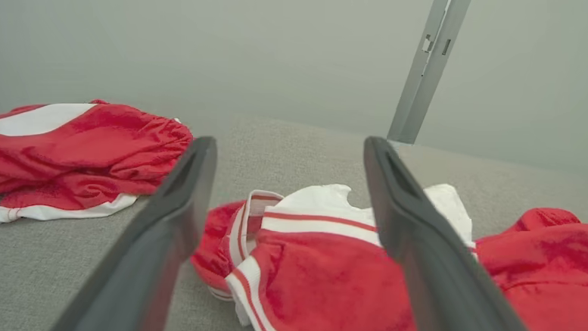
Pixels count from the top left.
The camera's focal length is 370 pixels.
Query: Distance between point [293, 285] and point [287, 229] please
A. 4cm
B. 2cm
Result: A
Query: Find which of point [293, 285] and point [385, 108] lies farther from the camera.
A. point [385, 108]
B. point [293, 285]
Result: A
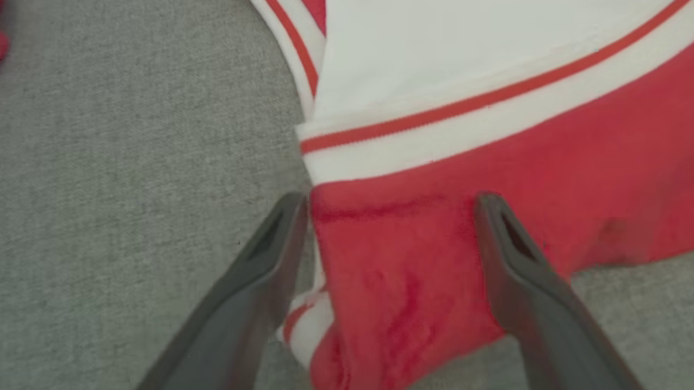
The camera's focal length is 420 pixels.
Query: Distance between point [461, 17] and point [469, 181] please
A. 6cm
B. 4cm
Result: A
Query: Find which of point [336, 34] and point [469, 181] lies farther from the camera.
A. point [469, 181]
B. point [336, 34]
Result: B
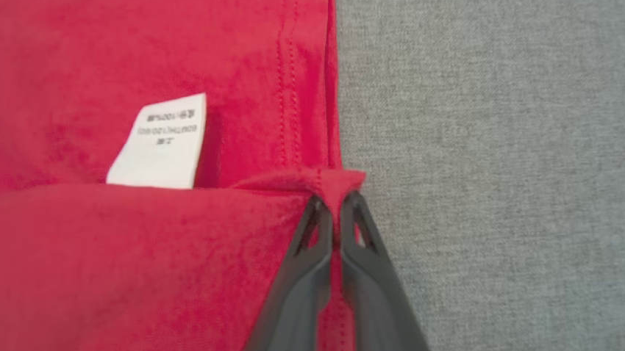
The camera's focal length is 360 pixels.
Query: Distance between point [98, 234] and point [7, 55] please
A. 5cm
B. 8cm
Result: B
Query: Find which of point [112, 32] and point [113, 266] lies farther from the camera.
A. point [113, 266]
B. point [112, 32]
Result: B
